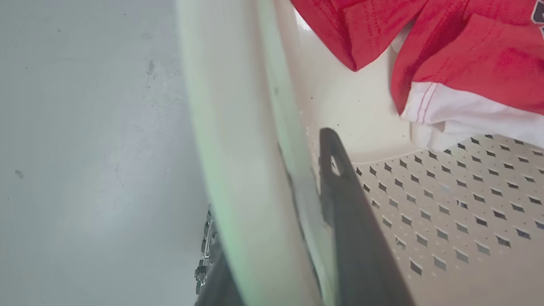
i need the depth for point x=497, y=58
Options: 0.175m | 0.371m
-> 0.175m
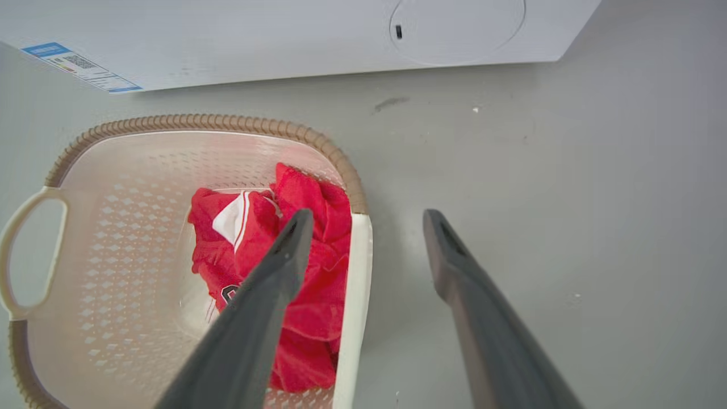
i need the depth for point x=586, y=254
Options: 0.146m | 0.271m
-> 0.271m
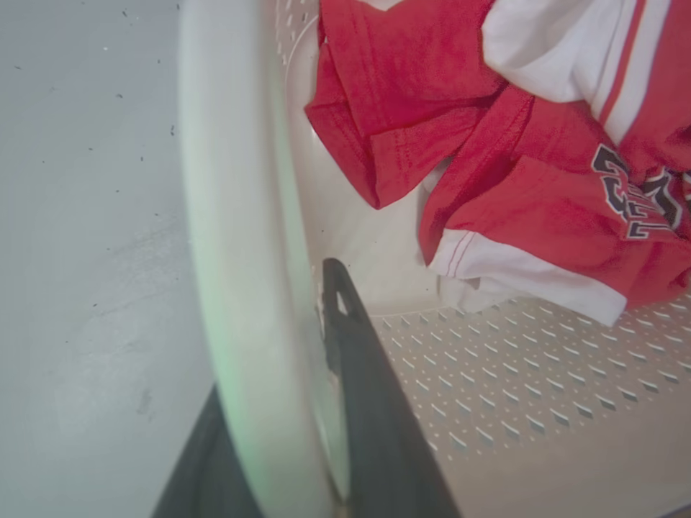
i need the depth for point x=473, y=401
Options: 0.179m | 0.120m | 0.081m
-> 0.179m
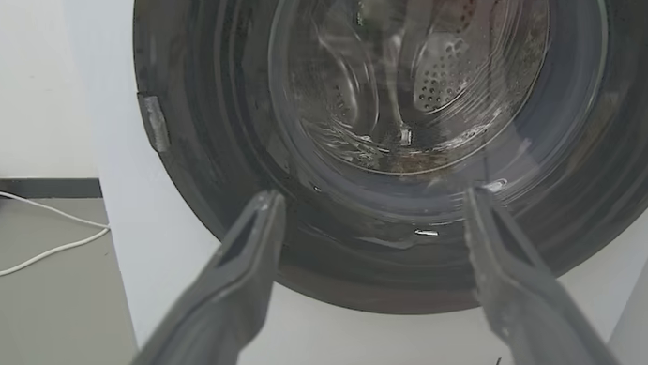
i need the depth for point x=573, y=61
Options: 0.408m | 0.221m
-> 0.408m
